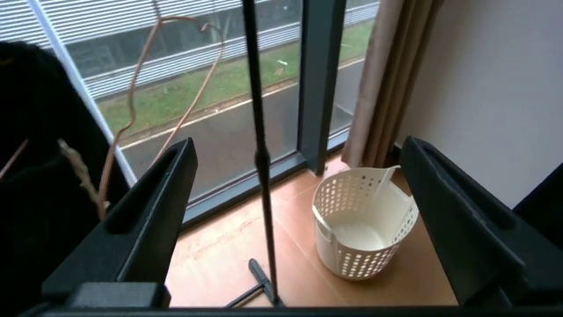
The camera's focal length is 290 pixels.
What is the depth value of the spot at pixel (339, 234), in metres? 1.33
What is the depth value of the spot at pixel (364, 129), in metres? 1.35
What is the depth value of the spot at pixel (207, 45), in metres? 0.99
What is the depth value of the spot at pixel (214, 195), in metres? 1.41
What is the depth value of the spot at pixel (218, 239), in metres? 1.31
